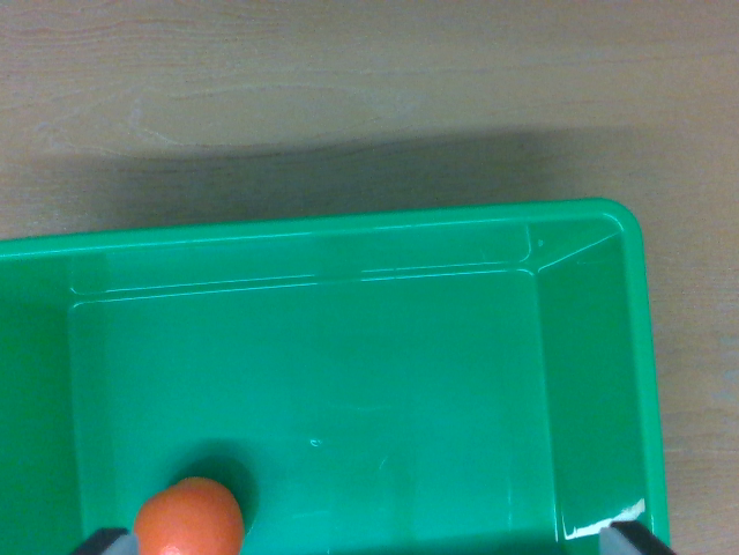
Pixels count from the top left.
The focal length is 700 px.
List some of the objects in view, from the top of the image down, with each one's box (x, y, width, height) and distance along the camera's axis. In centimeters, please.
green plastic tray: [0, 201, 669, 354]; 52.4 cm
orange tomato: [134, 478, 111, 77]; 45.4 cm

